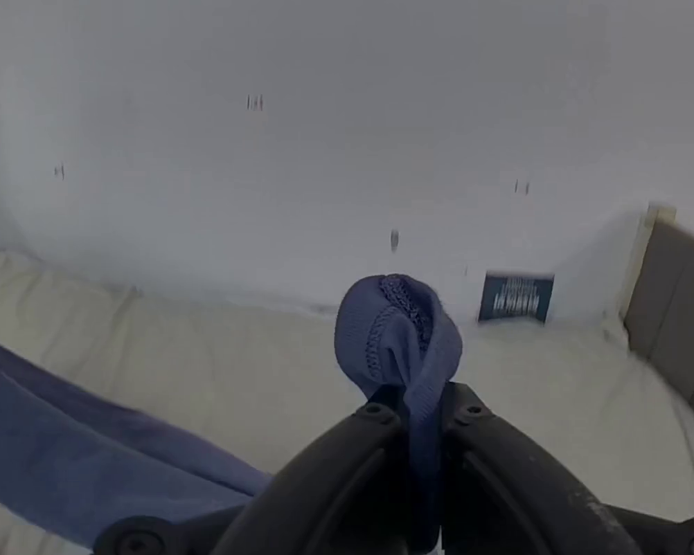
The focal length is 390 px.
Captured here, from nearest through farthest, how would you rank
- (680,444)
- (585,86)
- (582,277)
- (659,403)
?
1. (680,444)
2. (659,403)
3. (585,86)
4. (582,277)

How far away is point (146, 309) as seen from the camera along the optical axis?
0.861m

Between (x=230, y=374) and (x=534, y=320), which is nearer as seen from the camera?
(x=230, y=374)

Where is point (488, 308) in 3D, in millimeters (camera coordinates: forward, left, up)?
(922, -343, -82)

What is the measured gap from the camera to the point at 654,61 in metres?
0.616

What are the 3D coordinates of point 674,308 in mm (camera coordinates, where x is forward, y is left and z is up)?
(587, -628, -88)

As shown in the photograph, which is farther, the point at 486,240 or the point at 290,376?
the point at 486,240

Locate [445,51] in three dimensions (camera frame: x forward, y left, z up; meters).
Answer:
(0.703, -0.190, 0.467)

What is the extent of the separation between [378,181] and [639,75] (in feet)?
2.202

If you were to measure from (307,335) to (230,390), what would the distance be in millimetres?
228

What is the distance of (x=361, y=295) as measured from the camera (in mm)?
123

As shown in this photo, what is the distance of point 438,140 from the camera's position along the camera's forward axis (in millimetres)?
782

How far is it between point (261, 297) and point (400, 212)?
16.13 inches

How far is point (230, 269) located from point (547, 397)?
0.766m

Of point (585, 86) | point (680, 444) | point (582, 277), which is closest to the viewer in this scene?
point (680, 444)

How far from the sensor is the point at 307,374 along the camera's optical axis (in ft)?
2.319

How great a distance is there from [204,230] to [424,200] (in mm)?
537

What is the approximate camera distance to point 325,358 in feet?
2.494

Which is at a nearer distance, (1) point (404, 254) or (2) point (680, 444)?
(2) point (680, 444)

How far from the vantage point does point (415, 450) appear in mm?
94

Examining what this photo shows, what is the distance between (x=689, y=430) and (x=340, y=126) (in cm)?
89.2

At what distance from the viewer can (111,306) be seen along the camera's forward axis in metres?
0.844

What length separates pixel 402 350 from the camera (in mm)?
110
